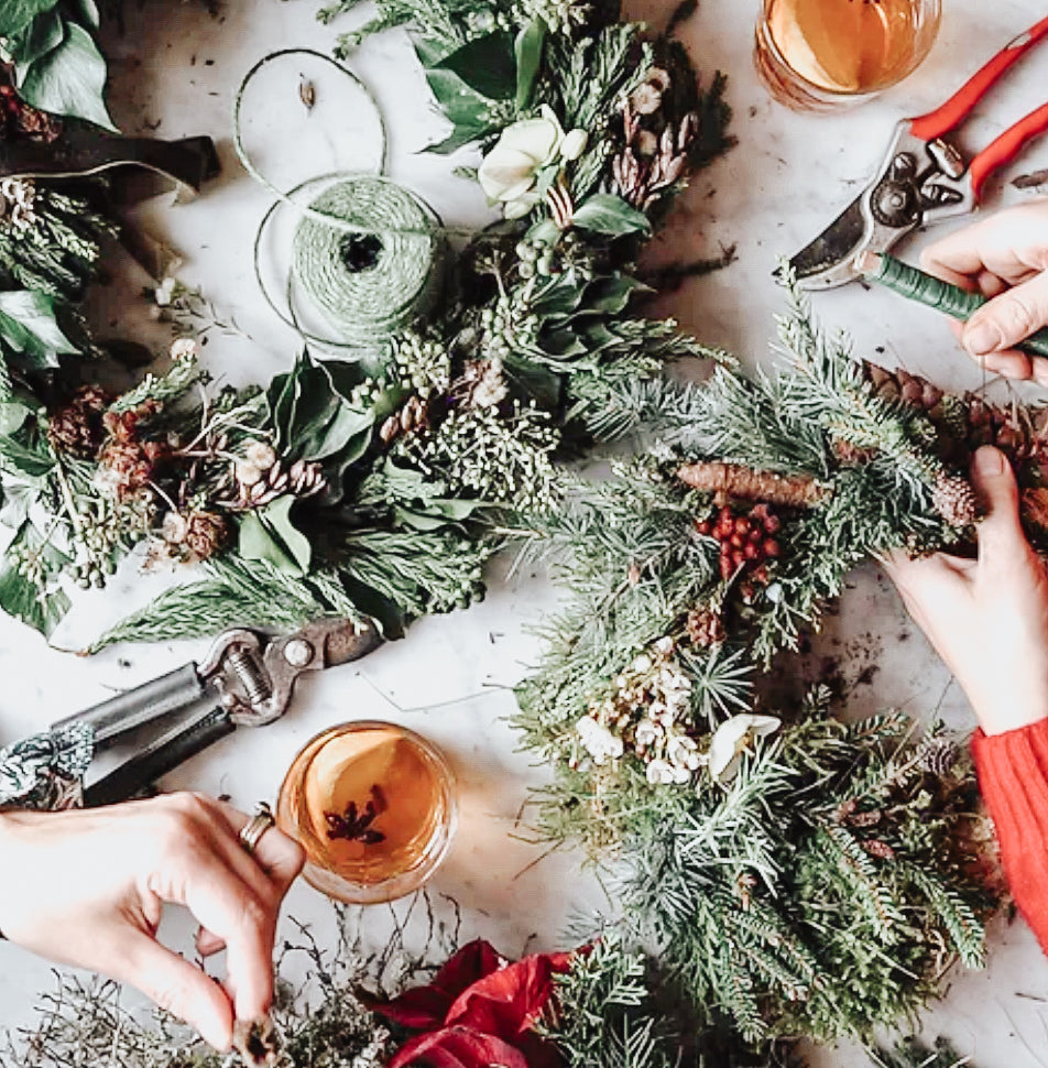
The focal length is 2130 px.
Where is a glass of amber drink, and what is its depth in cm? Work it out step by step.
Pixel: (369, 810)
Endpoints: (362, 720), (375, 901)
Apparent size = √((375 − 362)² + (901 − 720)²) = 181 px
Real size ≈ 8.9 cm
Depth = focal length × real size / apparent size = 2130 × 8.9 / 181 = 104.7 cm
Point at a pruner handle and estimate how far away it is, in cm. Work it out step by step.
Pixel: (141, 704)
Endpoints: (53, 729), (203, 680)
Apparent size = √((203 − 53)² + (729 − 680)²) = 158 px
Real size ≈ 7.7 cm
Depth = focal length × real size / apparent size = 2130 × 7.7 / 158 = 103.8 cm
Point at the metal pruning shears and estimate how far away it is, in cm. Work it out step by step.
Pixel: (214, 698)
Endpoints: (84, 791), (368, 623)
Apparent size = √((368 − 84)² + (791 − 623)²) = 330 px
Real size ≈ 16.1 cm
Depth = focal length × real size / apparent size = 2130 × 16.1 / 330 = 103.9 cm
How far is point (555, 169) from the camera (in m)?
0.98
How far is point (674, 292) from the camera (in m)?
1.07
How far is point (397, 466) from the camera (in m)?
1.01
